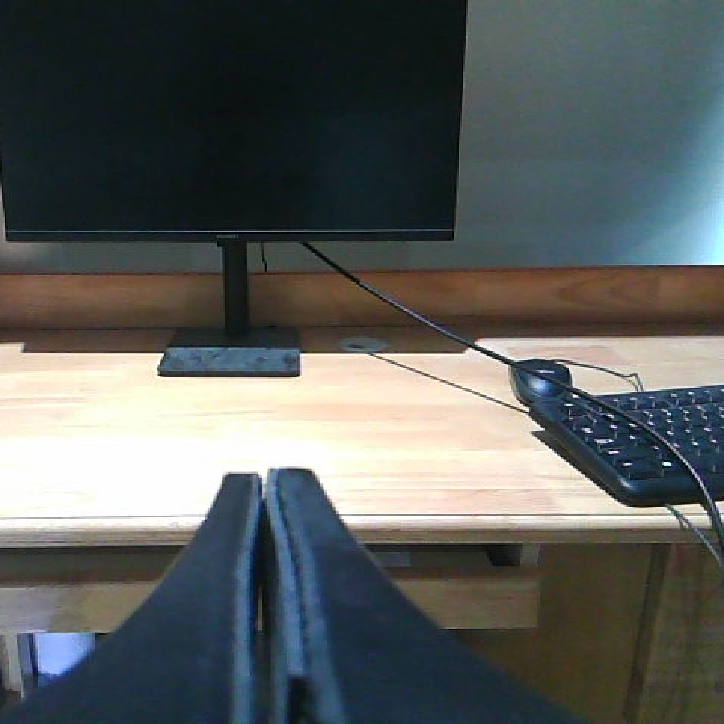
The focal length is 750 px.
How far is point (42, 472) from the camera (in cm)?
67.3
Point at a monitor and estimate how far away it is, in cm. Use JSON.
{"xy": [225, 113], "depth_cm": 88.4}
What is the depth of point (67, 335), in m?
1.05
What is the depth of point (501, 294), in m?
1.10
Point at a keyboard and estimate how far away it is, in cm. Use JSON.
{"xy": [703, 429], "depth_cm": 69.3}
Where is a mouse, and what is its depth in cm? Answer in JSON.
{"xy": [539, 376], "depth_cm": 82.2}
